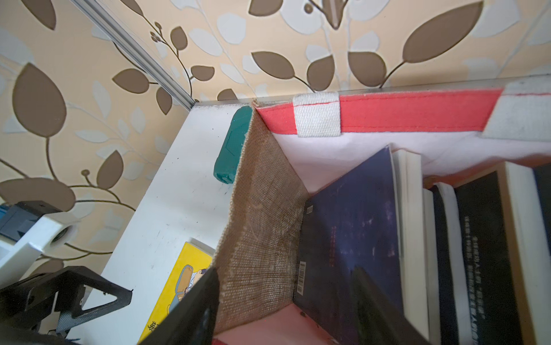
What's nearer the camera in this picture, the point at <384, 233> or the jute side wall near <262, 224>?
The point at <384, 233>, by the look of it.
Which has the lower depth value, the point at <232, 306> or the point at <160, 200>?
Closer: the point at <232, 306>
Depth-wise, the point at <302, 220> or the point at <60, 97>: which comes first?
The point at <302, 220> is nearer.
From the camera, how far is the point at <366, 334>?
Approximately 7.9 centimetres.
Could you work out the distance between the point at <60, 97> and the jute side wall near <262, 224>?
Roughly 64.5 centimetres in a straight line.
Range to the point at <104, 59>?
It's 54.5 centimetres away.
